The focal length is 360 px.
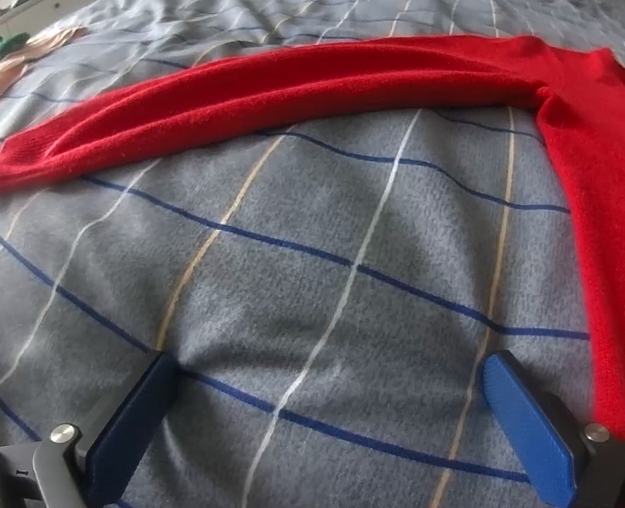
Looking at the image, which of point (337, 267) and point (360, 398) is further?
point (337, 267)

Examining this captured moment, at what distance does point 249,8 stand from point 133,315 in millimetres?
332

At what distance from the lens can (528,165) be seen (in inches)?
5.40

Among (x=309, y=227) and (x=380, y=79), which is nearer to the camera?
(x=309, y=227)

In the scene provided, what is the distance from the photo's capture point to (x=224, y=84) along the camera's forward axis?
0.16 meters

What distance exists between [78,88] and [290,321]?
0.24 metres

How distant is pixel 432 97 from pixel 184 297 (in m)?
0.14

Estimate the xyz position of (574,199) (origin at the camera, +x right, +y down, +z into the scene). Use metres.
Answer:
(0.101, -0.021, 0.113)

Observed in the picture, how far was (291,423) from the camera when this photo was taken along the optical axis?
83 mm

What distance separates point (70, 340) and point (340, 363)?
84 mm

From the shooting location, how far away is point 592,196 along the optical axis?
0.11 meters

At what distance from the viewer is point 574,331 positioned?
0.09 m

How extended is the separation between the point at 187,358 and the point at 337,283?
0.05m

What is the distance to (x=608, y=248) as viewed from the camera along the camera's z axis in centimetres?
9.9

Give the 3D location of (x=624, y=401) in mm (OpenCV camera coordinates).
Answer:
(89, 43, 69)

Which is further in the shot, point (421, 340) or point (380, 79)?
point (380, 79)

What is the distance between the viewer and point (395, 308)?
0.10 meters

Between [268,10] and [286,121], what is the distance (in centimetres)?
23.9

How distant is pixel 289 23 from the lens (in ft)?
0.88

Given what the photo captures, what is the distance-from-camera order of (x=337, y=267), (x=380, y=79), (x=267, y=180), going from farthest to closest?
1. (x=380, y=79)
2. (x=267, y=180)
3. (x=337, y=267)

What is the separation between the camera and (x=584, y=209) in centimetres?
10.8

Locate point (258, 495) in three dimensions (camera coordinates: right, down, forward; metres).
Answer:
(-0.014, 0.059, 0.074)

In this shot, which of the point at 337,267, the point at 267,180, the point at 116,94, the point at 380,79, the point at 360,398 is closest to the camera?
the point at 360,398
